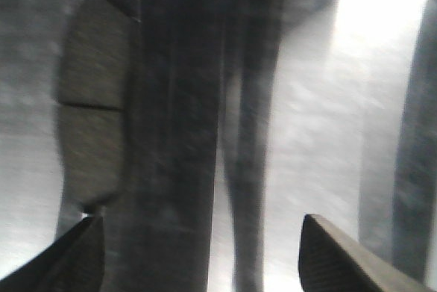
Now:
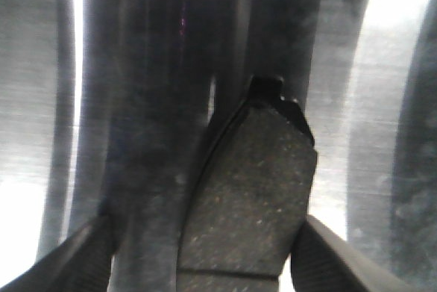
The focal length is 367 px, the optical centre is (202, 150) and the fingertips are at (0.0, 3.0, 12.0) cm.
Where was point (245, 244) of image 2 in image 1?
[92, 83]
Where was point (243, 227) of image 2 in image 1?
[88, 70]
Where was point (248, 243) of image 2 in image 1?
[94, 82]
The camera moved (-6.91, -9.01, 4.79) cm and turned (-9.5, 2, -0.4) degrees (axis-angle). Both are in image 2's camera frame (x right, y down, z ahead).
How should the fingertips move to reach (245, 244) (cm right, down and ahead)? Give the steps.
In image 1: (92, 83)
Lens distortion: small
Corrected for the turn = (92, 83) rotated by (9.5, -2, 0.4) degrees = (73, 15)
Parallax in y = 15 - 244 = -229 px
Pixels from centre = 15 - 150 = -135 px
Depth = (focal length * move down - pixels from centre * move ahead) / parallax = (367 * (-9.01) - (-135) * 4.79) / (-229) = (-3306.67 - (-646.65)) / (-229) = -2660.02 / (-229) = 11.6 cm
Right of the camera = (x - centre x) * depth / focal length = (245 - 202) * 11.6 / 367 = 1.4 cm
Down from the camera = (y - centre y) * depth / focal length = (244 - 150) * 11.6 / 367 = 3.0 cm
Offset = (right, down, depth) - fingertips = (1.4, 3.0, 11.6) - (0.0, 3.0, 12.0) = (1.4, 0.0, -0.4) cm
Between the fingers? yes
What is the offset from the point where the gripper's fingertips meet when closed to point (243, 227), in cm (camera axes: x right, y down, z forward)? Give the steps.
In image 1: (88, 70)
Lens distortion: small
Corrected for the turn = (88, 70) rotated by (9.5, -2, 0.4) degrees = (68, 1)
Parallax in y = 1 - 227 = -226 px
Pixels from centre = 1 - 150 = -149 px
Depth = (focal length * move down - pixels from centre * move ahead) / parallax = (367 * (-9.01) - (-149) * 4.79) / (-226) = (-3306.67 - (-713.71)) / (-226) = -2592.96 / (-226) = 11.5 cm
Right of the camera = (x - centre x) * depth / focal length = (243 - 202) * 11.5 / 367 = 1.3 cm
Down from the camera = (y - centre y) * depth / focal length = (227 - 150) * 11.5 / 367 = 2.4 cm
Offset = (right, down, depth) - fingertips = (1.3, 2.4, 11.5) - (0.0, 3.0, 12.0) = (1.3, -0.6, -0.5) cm
Between the fingers? yes
